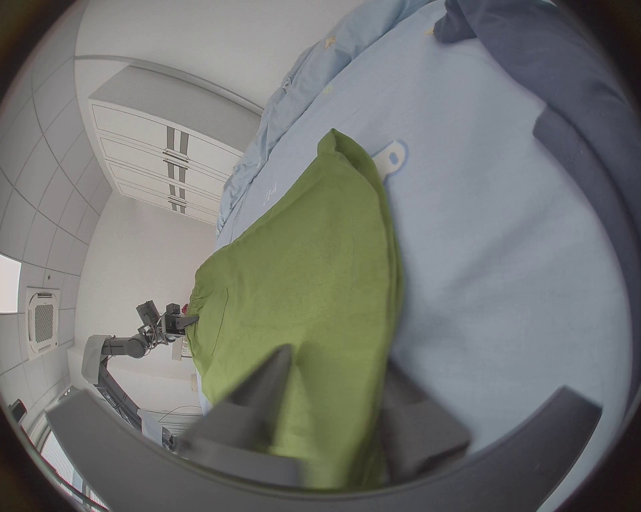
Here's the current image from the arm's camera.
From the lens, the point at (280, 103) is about 0.359 meters away.
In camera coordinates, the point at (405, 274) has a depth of 0.074 meters.
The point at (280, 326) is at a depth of 0.111 meters.
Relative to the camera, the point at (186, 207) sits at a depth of 1.815 meters.
